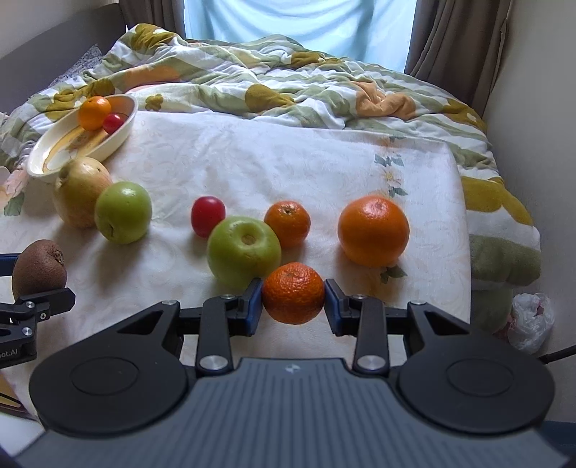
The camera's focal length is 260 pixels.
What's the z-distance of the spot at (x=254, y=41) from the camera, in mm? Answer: approx. 1054 mm
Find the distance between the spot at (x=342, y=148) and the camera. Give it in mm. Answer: approx. 305 mm
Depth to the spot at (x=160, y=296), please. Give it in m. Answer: approx. 0.179 m
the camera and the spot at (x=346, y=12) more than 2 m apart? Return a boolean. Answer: false
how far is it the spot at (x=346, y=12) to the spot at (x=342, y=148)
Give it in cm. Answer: approx. 123.5 cm
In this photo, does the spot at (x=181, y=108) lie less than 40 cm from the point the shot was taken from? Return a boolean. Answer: false
